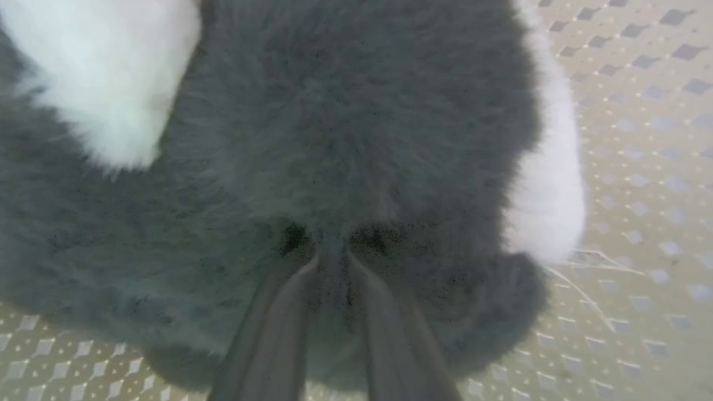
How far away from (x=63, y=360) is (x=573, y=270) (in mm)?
236

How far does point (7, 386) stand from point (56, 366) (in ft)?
0.07

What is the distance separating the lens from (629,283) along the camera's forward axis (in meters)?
0.16

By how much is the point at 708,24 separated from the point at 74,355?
27.2 centimetres

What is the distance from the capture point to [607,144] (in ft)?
0.55

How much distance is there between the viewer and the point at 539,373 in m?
0.16

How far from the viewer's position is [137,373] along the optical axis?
0.18 meters

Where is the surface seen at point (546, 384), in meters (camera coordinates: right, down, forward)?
(0.076, 0.074, 0.156)

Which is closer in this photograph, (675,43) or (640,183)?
(675,43)

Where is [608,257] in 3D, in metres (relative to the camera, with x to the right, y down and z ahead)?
(0.115, 0.026, 0.175)

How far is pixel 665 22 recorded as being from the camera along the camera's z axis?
12.5 centimetres

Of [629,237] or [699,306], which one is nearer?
[699,306]

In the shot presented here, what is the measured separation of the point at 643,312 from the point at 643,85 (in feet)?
0.29

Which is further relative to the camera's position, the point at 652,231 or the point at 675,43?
the point at 652,231

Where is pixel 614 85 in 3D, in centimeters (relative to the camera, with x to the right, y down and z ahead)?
(10.6, -4.8, 15.3)

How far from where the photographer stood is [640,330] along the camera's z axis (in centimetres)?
14.8

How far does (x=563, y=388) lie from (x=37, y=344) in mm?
212

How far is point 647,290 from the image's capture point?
0.506ft

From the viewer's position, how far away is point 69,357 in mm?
159

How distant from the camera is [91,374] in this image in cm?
16.6
